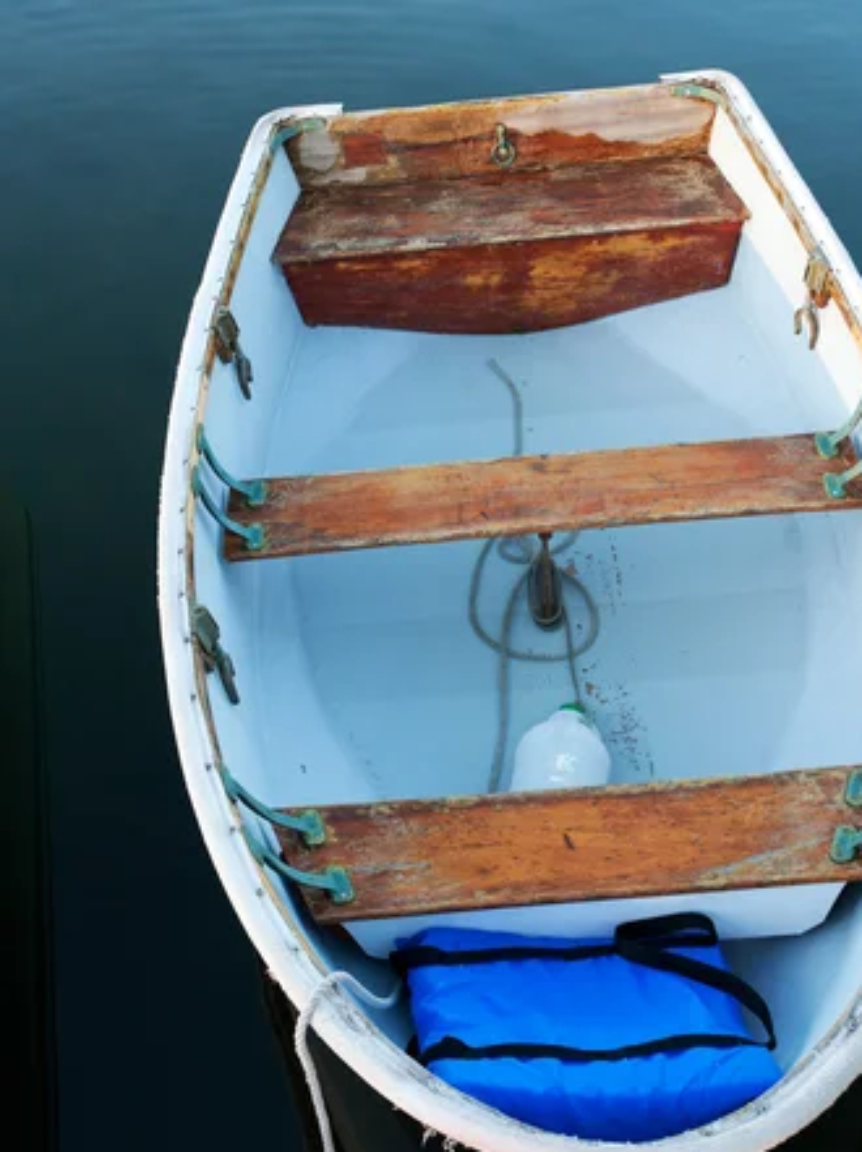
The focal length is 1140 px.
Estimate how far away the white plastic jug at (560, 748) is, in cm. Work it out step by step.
Endpoints: (513, 758), (610, 757)
Actual size ≈ 27.2 cm
Apparent size = sqrt((610 - 513)^2 + (758 - 757)^2) = 97 px
Distance = focal length * actual size / apparent size = 1140 * 27.2 / 97 = 319.7 cm
